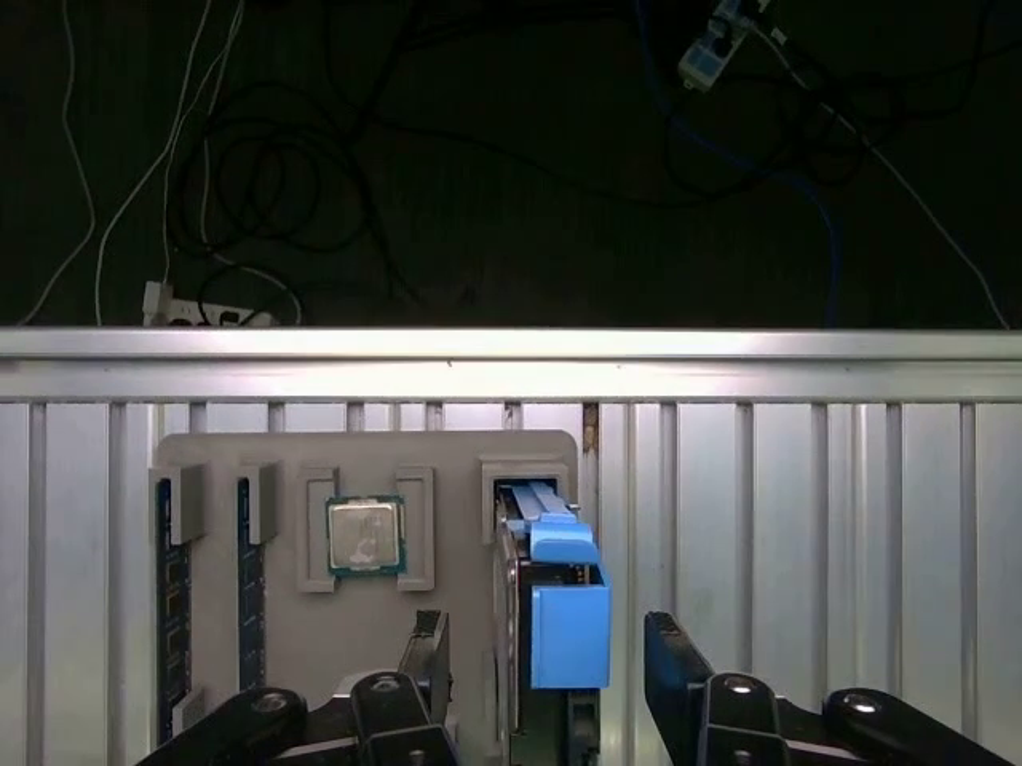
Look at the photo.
Q: Tell me how wide the processor chip is. Roughly is fine.
A: Just about 3 cm.
